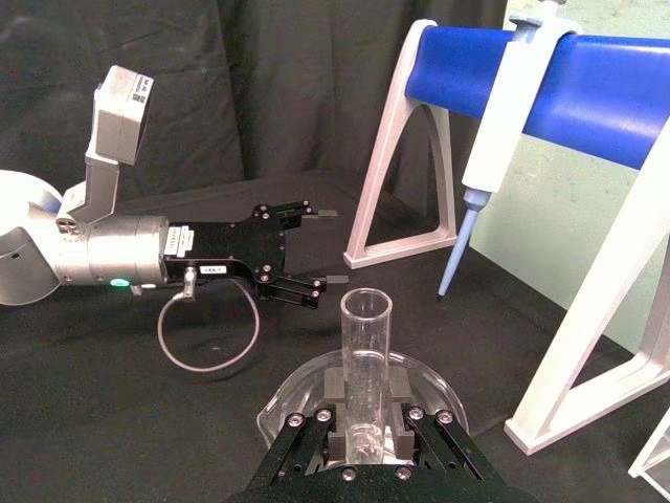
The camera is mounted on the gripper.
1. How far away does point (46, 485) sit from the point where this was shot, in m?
0.285 m or so.
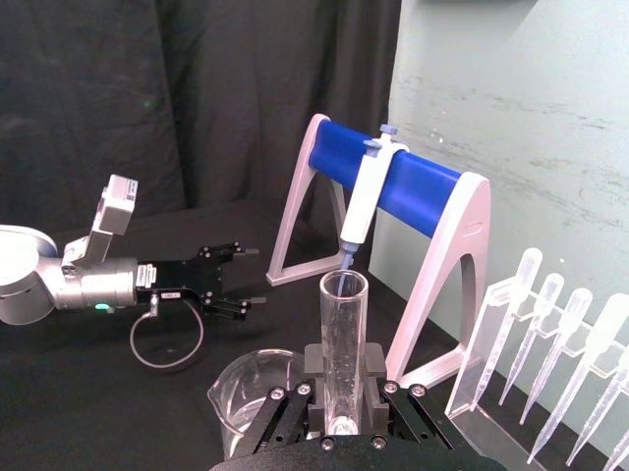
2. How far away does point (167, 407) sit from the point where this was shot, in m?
0.433 m or so.
